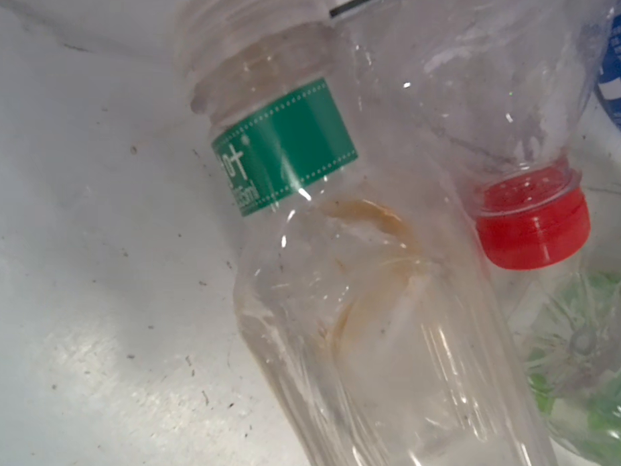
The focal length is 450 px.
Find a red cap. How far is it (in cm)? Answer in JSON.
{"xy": [535, 220], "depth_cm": 12.9}
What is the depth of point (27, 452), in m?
0.14
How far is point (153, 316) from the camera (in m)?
0.14
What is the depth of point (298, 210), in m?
0.10
